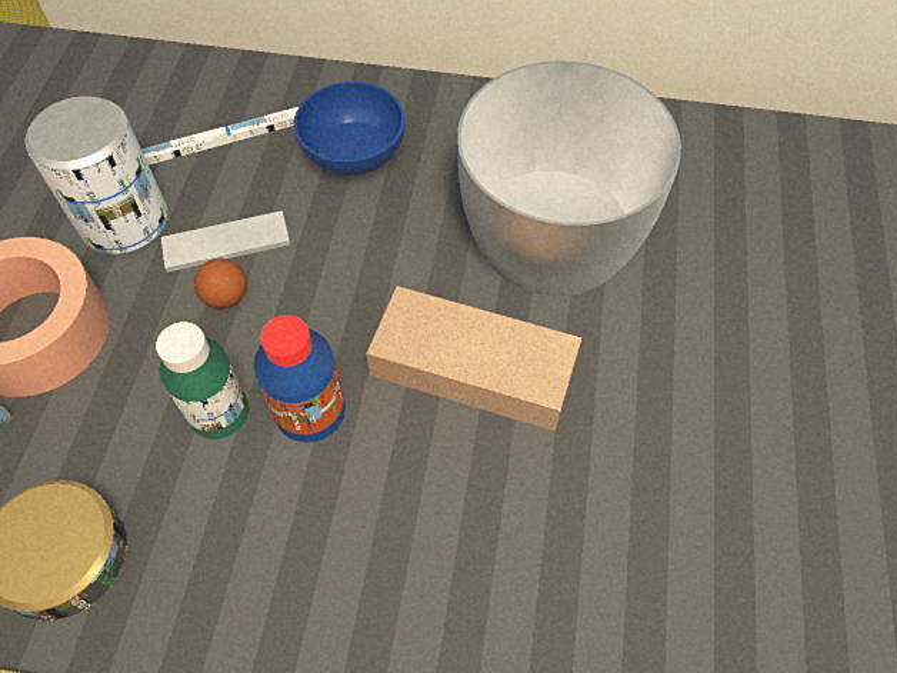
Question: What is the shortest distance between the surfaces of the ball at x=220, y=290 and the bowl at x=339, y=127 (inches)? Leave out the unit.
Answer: 4.5

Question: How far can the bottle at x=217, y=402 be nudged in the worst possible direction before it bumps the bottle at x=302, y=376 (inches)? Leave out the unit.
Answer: 0.7

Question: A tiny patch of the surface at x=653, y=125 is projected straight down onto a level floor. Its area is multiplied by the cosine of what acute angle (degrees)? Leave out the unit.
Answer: 88

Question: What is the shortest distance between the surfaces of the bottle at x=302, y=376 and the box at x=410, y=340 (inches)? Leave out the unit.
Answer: 1.0

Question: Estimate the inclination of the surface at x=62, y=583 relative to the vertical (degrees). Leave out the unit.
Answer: 89

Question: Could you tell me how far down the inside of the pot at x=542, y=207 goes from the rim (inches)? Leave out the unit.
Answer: 4.2

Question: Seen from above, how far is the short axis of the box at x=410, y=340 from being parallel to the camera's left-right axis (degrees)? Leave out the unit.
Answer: 71

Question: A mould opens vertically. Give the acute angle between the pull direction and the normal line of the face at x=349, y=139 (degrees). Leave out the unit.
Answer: 0

